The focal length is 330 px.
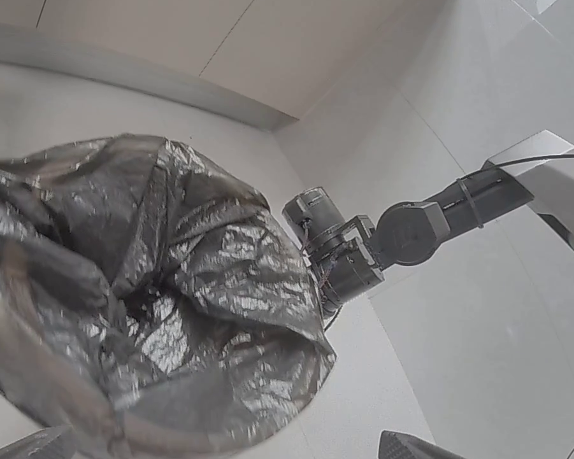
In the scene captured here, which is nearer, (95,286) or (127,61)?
(95,286)

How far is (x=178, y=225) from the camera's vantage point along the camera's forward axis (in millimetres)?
257

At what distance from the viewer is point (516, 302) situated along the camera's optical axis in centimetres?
70.4

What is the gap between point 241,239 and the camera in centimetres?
27.6

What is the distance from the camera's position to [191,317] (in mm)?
259

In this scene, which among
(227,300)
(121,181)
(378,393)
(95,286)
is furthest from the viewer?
(378,393)

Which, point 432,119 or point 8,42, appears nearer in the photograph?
point 8,42

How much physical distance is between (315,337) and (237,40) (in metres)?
0.710

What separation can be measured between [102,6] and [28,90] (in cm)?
21.4

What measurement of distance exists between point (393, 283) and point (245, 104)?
0.657 meters

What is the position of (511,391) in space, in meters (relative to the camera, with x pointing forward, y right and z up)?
(0.682, 0.565, -0.368)

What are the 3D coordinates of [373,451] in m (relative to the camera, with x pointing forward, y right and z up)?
(0.585, 0.196, -0.444)

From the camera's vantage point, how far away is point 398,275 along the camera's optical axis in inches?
34.69

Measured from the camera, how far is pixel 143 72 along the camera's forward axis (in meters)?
0.690

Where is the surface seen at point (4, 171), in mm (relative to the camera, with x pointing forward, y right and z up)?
(121, -132, 32)

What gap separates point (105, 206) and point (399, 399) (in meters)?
0.821

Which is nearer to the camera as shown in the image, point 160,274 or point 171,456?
point 171,456

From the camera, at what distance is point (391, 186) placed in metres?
0.905

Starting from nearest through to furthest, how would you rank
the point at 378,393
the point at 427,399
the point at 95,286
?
the point at 95,286 → the point at 378,393 → the point at 427,399

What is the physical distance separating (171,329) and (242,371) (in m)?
0.088

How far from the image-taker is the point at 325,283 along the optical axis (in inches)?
12.66

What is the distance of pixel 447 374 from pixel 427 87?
736mm

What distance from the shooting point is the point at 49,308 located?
0.121 meters
